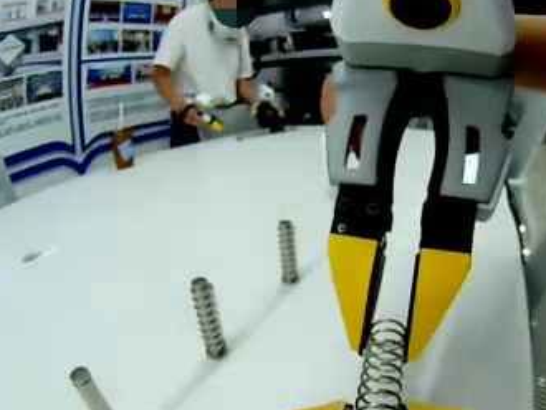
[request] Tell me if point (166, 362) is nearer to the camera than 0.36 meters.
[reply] yes
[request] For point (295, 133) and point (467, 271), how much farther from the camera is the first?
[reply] approx. 1.412 meters
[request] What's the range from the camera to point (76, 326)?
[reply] approx. 0.270 meters
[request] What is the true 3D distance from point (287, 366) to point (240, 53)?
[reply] approx. 1.664 meters
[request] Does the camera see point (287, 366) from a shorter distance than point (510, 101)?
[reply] no
